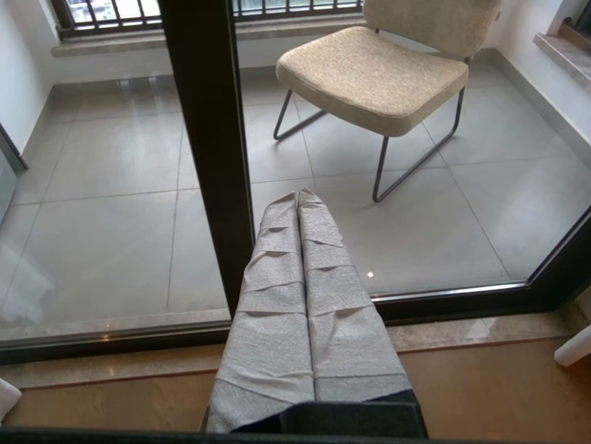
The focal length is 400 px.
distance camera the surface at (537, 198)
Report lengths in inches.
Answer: 56.2
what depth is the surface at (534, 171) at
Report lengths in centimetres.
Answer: 150.9
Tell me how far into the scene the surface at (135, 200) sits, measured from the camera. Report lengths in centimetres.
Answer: 140.5
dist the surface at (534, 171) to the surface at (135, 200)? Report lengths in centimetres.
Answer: 143.6
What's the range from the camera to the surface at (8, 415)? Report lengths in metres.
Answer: 0.990
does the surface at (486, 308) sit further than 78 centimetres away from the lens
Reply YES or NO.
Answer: YES
